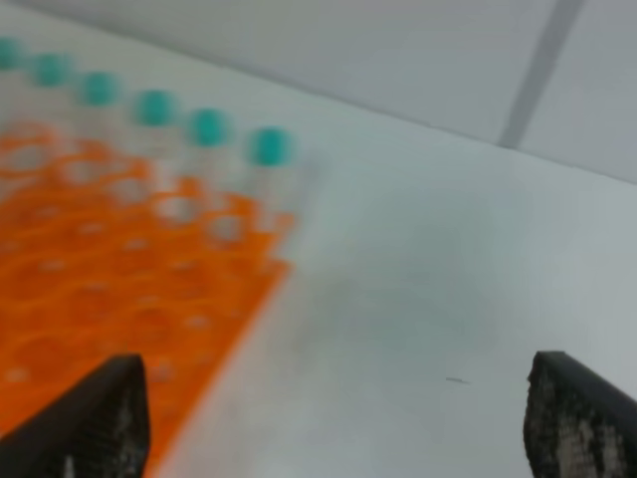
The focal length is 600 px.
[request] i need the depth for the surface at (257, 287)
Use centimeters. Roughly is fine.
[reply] Around 38 cm.
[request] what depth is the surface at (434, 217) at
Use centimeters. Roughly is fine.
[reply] Approximately 46 cm.
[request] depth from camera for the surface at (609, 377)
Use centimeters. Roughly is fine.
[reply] 38 cm from the camera.
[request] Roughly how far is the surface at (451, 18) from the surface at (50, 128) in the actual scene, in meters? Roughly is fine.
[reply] Roughly 0.31 m in a straight line.
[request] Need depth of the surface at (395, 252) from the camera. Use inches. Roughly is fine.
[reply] 17 in or so.
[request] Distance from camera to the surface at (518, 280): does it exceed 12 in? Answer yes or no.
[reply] yes
